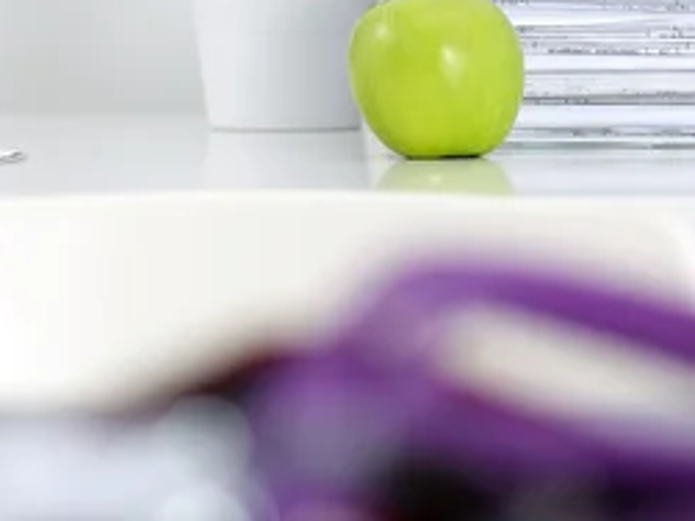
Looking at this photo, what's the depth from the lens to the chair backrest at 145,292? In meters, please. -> roughly 1.236m
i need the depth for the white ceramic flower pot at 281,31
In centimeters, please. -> roughly 184.2cm
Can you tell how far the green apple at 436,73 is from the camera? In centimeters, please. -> roughly 164.6cm
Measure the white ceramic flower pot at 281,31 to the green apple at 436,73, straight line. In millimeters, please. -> roughly 206mm
